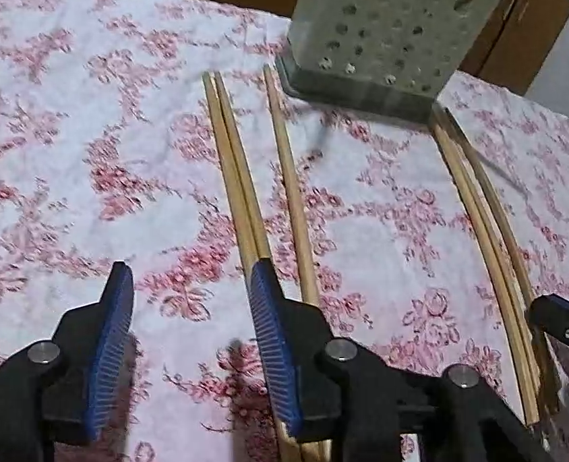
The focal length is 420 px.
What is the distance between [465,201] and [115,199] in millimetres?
233

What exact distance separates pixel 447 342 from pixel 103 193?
0.193 meters

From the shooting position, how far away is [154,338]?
15.8 cm

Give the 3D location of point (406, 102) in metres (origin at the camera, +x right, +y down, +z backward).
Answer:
(0.101, -0.098, -0.313)

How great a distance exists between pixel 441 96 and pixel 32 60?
363 mm

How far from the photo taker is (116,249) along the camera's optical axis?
173 mm

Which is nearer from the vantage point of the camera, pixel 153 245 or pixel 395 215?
pixel 153 245

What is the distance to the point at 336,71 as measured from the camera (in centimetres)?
27.8

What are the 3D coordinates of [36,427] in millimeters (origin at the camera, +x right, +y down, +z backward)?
(-40, 36, -57)

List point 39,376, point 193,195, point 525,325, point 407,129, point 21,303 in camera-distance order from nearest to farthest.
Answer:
point 39,376 → point 21,303 → point 193,195 → point 525,325 → point 407,129

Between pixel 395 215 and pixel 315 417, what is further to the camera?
pixel 395 215

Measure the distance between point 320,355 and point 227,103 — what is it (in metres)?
0.201

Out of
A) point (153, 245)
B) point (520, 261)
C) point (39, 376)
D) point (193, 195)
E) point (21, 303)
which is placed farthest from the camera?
point (520, 261)

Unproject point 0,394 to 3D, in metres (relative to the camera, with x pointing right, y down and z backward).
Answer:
(-0.051, 0.034, -0.061)

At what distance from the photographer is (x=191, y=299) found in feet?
0.568

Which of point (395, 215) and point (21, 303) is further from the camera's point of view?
point (395, 215)

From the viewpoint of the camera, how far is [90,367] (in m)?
0.076

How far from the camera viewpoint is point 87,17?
27.0 cm

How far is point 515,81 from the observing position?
174.9cm

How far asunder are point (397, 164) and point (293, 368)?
0.226 m

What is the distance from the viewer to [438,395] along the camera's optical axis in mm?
81

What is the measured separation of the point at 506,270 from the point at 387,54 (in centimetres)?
16.9

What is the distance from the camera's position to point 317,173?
0.248 m
